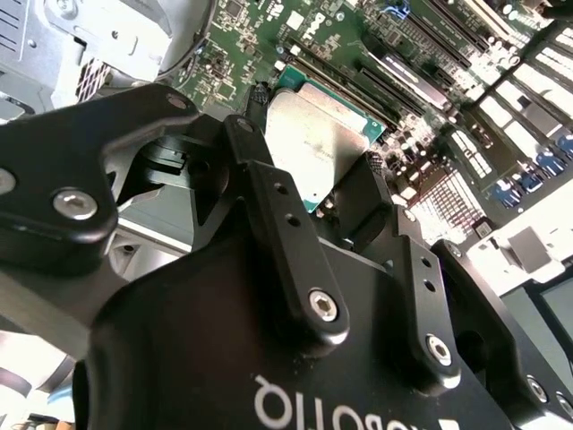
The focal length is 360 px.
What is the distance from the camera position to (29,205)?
60 mm

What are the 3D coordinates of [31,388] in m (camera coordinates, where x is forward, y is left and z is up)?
(0.398, 0.287, -0.198)

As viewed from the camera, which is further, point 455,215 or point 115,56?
point 455,215

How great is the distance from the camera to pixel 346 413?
63 millimetres

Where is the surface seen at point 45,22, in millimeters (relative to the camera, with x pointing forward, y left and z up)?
(256, 175, 140)

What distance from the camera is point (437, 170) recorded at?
0.417 metres

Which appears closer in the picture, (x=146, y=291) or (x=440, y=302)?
(x=146, y=291)

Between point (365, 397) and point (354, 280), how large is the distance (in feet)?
0.098

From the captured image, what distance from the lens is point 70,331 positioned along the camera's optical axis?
0.063 metres

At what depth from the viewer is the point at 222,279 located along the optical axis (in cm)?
7.3

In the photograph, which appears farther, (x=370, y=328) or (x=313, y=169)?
(x=313, y=169)

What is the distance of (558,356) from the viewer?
57.27 inches

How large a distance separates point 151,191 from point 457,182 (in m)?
0.358

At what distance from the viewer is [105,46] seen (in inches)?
10.49

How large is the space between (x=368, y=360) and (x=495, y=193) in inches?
12.03

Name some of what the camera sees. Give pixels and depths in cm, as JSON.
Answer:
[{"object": "cpu", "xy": [318, 143], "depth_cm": 14.7}]

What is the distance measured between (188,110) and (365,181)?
7.6 centimetres

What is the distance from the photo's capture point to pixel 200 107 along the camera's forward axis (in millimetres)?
385
